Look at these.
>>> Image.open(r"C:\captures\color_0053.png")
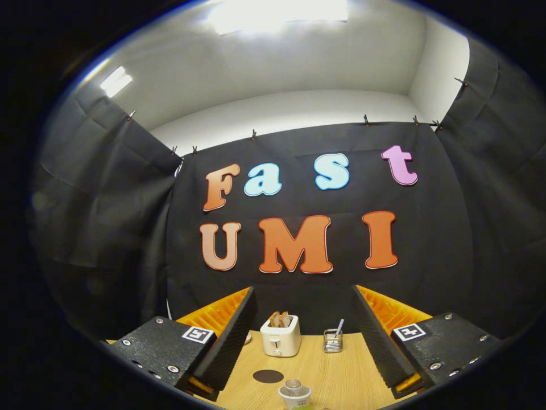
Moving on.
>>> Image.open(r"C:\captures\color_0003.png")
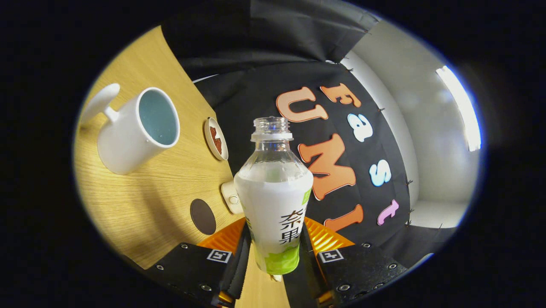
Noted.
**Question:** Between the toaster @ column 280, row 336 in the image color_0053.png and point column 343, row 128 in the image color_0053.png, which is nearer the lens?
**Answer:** toaster @ column 280, row 336 in the image color_0053.png

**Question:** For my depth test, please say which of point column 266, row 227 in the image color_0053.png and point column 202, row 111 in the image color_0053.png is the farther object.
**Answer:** point column 202, row 111 in the image color_0053.png

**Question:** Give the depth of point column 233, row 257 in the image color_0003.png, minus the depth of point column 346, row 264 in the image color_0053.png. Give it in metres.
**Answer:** -0.633

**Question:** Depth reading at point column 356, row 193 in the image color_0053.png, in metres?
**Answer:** 0.803

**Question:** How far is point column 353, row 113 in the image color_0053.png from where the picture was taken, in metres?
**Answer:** 1.669

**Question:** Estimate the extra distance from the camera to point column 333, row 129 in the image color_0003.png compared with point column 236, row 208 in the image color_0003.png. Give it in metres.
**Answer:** 0.379

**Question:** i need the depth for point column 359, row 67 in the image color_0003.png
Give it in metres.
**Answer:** 1.087

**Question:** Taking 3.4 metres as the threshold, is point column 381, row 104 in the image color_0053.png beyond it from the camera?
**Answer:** no

